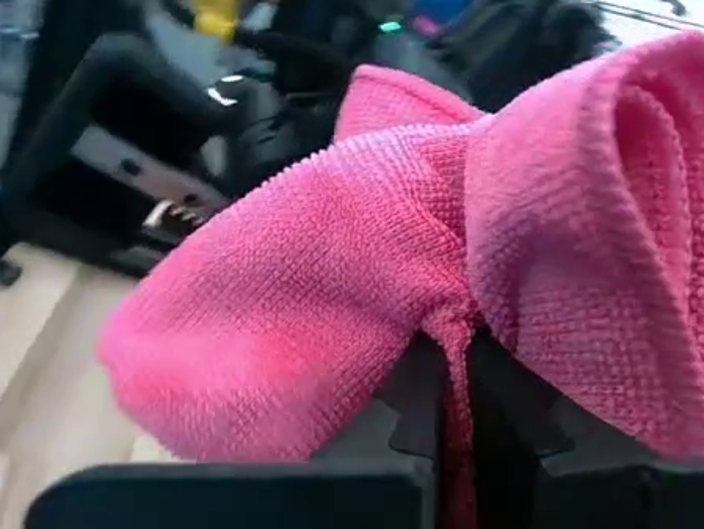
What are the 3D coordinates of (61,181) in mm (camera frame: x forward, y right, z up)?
(169, -90, 26)

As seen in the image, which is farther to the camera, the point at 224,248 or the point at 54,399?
the point at 54,399

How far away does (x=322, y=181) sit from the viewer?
0.105 meters

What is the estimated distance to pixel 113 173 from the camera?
0.172 meters

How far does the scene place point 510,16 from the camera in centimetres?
39.6

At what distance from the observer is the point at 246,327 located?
0.349ft

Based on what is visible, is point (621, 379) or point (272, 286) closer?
point (621, 379)

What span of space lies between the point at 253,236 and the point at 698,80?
0.291ft

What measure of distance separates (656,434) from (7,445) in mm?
389

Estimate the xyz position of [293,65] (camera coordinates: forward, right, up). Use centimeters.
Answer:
(22.1, -2.4, 8.5)

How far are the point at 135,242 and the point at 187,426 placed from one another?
99 millimetres

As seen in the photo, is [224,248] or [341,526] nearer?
[341,526]

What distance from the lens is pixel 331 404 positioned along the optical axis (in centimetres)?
9.7

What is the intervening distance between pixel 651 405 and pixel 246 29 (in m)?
0.214

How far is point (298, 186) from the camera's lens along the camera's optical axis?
106 millimetres

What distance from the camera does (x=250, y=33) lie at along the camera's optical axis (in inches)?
8.87

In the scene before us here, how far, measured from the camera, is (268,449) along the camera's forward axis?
0.097 metres

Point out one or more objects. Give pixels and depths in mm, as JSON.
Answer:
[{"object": "microfiber cloth", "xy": [535, 251], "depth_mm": 86}]
